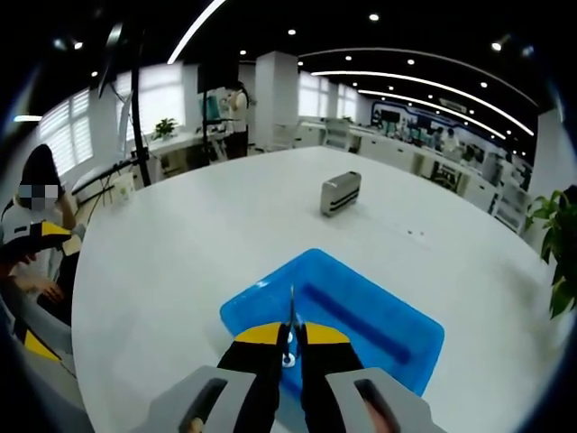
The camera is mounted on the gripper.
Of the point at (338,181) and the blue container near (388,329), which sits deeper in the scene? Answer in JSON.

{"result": "point at (338,181)"}

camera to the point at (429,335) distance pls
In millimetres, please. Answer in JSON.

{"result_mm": 121}

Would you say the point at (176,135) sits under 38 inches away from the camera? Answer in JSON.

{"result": false}

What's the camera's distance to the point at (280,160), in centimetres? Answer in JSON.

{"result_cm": 70.7}

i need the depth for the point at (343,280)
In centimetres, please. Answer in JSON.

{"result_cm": 18.4}

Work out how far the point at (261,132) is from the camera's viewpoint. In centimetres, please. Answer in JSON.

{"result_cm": 386.1}

